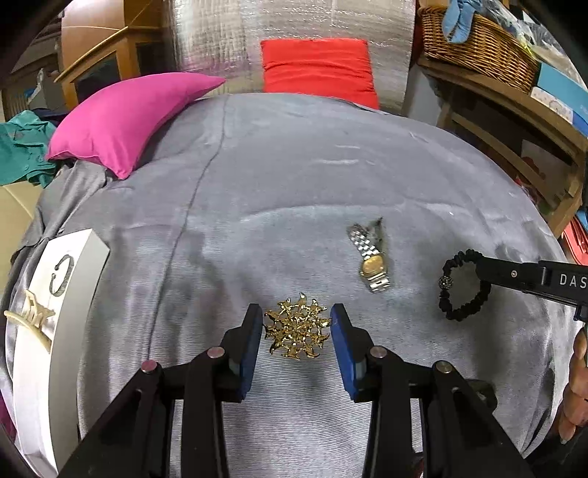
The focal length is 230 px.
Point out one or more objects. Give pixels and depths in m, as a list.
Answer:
- grey bedspread (294, 191): 0.277 m

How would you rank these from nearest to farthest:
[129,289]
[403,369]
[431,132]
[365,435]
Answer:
[403,369]
[365,435]
[129,289]
[431,132]

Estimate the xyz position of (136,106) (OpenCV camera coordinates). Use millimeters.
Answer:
(-311, -289, 290)

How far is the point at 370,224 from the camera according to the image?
23.1 cm

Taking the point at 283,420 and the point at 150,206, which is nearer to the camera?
the point at 283,420

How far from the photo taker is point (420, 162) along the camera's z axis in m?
0.331

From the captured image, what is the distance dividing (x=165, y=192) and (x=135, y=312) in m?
0.201

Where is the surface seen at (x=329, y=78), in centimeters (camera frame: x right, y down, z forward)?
(11.7, -56.9, 56.5)

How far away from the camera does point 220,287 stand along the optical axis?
0.195 metres

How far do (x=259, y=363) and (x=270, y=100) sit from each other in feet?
1.969

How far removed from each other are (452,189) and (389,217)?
0.164 meters

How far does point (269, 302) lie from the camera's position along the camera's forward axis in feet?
0.597

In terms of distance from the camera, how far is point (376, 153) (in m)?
0.346

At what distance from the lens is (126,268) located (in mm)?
201

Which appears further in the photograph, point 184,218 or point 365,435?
point 184,218

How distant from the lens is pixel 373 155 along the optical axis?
0.338 metres

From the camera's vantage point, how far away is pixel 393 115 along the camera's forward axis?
0.543 m

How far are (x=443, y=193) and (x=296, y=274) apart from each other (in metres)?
0.258
